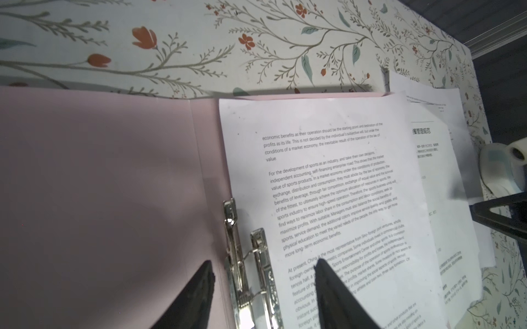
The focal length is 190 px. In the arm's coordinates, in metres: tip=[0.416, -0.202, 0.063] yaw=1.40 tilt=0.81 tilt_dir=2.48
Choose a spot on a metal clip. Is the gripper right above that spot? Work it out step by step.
Metal clip: at (237, 250)
Going straight down, the gripper lands at: (236, 255)
Offset right in the picture ≈ 0.000 m
Offset up in the picture ≈ 0.003 m
Picture right, in the arm's axes = (cos(yaw), sin(yaw)) = (cos(1.40), sin(1.40)) = (0.170, 0.985)
Picture up, in the arm's axes = (-sin(yaw), cos(yaw)) = (-0.985, 0.170)
Move = offset right * picture right + offset up * picture up = 0.000 * (0.170, 0.985) + 0.003 * (-0.985, 0.170) = (-0.003, 0.001) m
Target = tip + move = (0.416, -0.202) + (-0.003, 0.001) = (0.413, -0.201) m
Distance to move = sqrt((-0.003)^2 + 0.001^2) = 0.003 m
Lined up (within 0.02 m)? 0.003 < 0.02, so yes
